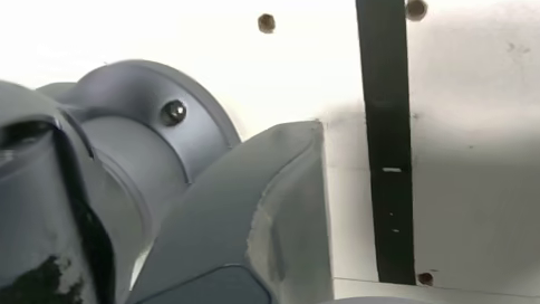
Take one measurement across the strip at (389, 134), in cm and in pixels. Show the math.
Real size ≈ 1.9 cm
Opposite edges: (367, 136), (409, 134)
Size in pixels = √((409 − 367)² + (136 − 134)²) = 42 px
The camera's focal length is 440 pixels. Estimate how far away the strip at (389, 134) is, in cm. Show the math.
Distance from the camera = focal length × real size / size in pixels = 440 × 1.9 / 42 = 19.9 cm
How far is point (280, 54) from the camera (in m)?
0.196
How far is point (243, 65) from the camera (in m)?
0.203
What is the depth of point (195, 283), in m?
0.072
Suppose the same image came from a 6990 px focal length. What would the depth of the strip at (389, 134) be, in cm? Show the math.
Distance from the camera = focal length × real size / size in pixels = 6990 × 1.9 / 42 = 316.2 cm
